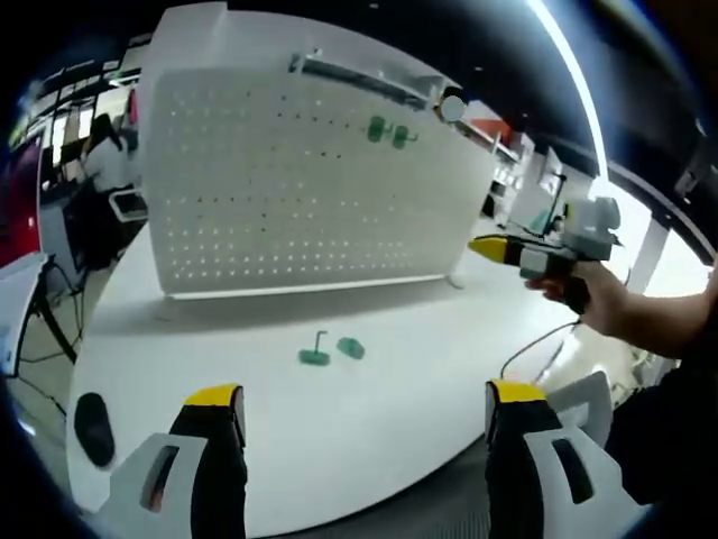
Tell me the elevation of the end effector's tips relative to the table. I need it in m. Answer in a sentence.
The tool tip's height over the table is 0.182 metres.

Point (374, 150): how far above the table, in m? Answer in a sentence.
Point (374, 150) is 0.280 metres above the table.

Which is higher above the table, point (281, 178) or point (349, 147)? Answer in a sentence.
The one that's higher is point (349, 147).

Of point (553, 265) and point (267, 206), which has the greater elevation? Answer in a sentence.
The one that's higher is point (553, 265).

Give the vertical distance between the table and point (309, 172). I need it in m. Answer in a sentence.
Relative to the table, the height of point (309, 172) is 0.226 metres.

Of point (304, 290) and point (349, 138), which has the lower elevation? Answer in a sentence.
The one that's lower is point (304, 290).

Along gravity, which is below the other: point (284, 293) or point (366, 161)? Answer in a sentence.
Of point (284, 293) and point (366, 161), point (284, 293) is lower.

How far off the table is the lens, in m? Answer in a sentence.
The camera is 0.288 metres above the table.

